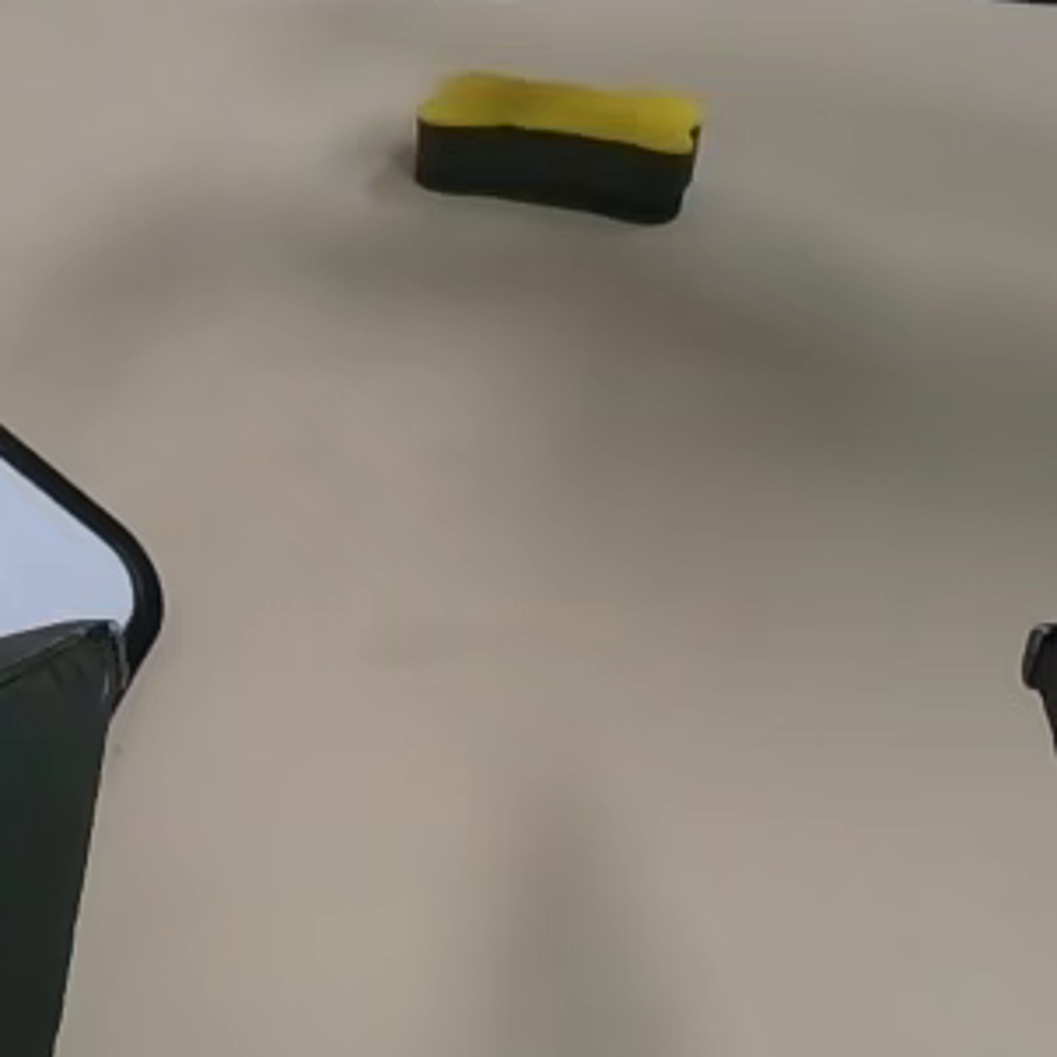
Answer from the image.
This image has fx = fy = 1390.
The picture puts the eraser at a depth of 36 centimeters.
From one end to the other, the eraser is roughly 7 centimeters.
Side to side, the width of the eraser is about 3 centimeters.
